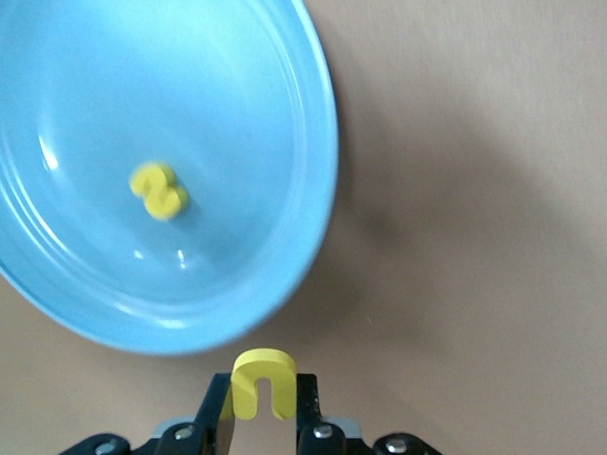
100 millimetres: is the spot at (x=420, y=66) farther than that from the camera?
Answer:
yes
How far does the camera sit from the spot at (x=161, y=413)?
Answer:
The estimated depth of the spot at (x=161, y=413) from the camera is 251 millimetres.
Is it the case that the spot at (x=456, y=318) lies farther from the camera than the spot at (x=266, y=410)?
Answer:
no
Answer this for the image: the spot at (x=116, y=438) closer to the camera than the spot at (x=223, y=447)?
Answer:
yes
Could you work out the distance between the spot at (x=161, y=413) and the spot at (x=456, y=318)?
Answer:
From the spot at (x=161, y=413) to the spot at (x=456, y=318) it is 180 millimetres.
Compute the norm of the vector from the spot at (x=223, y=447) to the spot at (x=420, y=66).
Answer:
Straight-line distance, the spot at (x=223, y=447) to the spot at (x=420, y=66): 150 millimetres.
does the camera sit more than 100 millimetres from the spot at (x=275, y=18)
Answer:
yes
